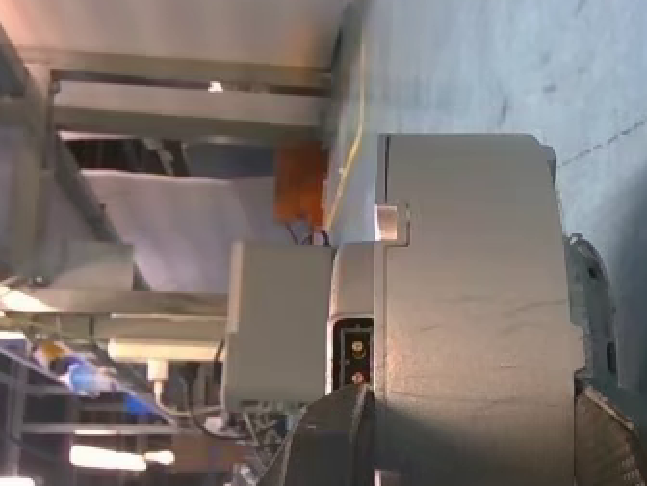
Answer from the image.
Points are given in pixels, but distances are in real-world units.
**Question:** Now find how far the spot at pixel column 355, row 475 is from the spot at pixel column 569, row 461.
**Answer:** about 33 millimetres

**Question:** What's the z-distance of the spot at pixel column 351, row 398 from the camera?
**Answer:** about 89 millimetres

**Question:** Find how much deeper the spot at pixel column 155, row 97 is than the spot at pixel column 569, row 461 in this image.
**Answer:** about 919 millimetres

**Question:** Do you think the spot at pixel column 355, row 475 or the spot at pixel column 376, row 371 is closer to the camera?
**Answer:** the spot at pixel column 355, row 475

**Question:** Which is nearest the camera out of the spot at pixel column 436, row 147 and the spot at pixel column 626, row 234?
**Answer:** the spot at pixel column 436, row 147

